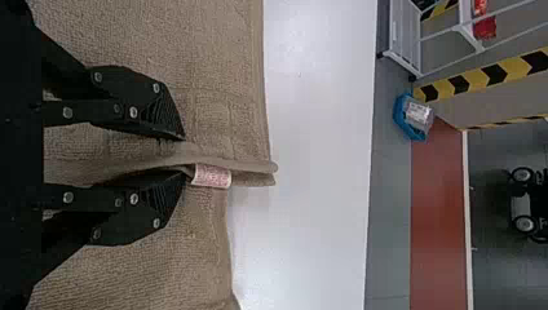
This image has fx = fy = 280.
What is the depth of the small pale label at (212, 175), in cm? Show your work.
Actual size ≈ 2.8 cm
Endpoints: (195, 174), (231, 178)
Apparent size = √((231 - 195)² + (178 - 174)²) = 36 px
Distance = focal length × actual size / apparent size = 280 × 2.8 / 36 = 21.8 cm
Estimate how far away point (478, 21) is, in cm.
153.9
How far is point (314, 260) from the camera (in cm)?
27.3
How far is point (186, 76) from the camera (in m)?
0.221
